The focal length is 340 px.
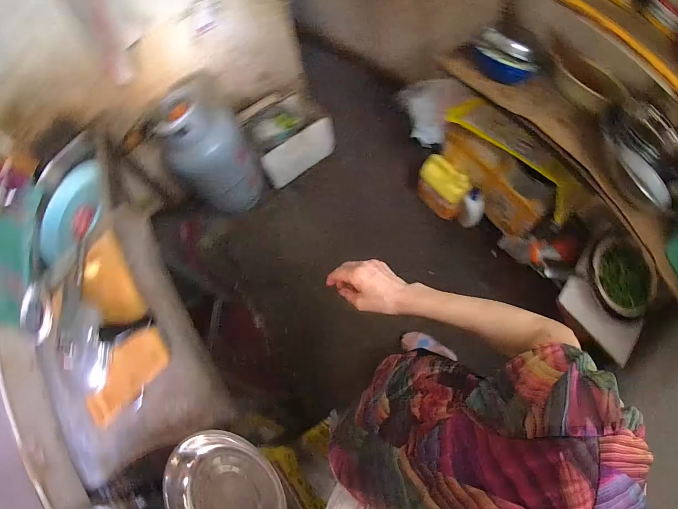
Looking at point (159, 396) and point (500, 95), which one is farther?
point (500, 95)

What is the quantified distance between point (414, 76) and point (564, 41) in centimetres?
96.3

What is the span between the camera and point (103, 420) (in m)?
0.549

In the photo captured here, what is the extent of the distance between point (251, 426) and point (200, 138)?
1.046 metres

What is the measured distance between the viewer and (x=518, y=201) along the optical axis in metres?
1.147

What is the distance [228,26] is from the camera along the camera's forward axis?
1.084m

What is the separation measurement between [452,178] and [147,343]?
115.6cm

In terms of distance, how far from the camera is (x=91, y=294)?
622mm

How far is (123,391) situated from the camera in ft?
1.862

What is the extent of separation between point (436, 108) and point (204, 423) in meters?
1.319

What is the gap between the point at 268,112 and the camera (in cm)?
145.0

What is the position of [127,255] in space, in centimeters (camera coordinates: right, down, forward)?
(-48.9, -0.8, 68.0)

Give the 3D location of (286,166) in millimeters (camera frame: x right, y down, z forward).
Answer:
(-234, -392, 1477)

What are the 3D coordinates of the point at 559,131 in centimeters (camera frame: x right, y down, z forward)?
(55.6, -32.9, 70.0)

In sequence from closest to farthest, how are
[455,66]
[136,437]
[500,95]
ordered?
1. [136,437]
2. [500,95]
3. [455,66]

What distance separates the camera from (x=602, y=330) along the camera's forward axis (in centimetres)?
98.8

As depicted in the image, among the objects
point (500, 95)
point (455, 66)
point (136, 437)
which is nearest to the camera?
point (136, 437)

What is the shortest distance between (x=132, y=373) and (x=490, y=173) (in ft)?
4.288

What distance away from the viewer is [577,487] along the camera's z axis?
10.5 cm

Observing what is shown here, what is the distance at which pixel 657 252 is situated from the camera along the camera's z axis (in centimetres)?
62.3

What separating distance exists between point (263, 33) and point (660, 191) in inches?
58.48

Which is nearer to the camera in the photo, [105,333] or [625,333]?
[105,333]

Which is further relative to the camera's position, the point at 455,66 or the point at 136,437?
the point at 455,66
